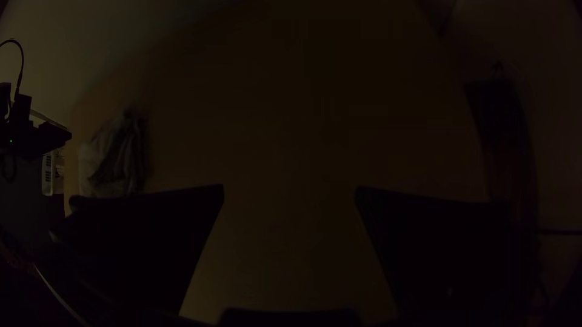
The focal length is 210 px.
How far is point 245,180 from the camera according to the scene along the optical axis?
26.5cm

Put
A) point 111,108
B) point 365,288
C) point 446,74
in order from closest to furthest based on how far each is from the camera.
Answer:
point 365,288, point 446,74, point 111,108

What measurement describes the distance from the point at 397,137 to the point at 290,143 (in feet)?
0.45

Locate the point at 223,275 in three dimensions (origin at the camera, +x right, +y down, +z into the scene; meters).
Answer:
(-0.095, 0.196, 0.238)

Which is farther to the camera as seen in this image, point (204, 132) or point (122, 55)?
point (122, 55)

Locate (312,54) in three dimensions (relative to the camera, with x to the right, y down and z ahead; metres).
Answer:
(0.033, -0.124, 0.290)

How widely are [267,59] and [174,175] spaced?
0.774 feet

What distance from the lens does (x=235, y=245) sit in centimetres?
24.6

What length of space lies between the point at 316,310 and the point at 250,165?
0.718 ft

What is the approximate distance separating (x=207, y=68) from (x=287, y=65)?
5.72 inches

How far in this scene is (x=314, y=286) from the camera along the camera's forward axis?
8.37 inches

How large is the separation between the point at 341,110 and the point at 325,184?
0.10 m

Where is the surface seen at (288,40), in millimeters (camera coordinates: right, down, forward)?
(-2, -156, 307)

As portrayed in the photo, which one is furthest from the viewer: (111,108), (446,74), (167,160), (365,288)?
(111,108)

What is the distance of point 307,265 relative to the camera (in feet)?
0.73

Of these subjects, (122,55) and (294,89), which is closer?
(294,89)

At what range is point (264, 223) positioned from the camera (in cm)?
24.7

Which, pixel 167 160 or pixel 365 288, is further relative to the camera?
pixel 167 160

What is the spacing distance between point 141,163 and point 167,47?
26.6 cm

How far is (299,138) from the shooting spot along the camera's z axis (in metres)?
0.26

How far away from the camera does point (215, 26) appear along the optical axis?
0.36 metres

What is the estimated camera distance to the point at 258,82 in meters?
0.30

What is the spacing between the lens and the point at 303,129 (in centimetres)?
26.5
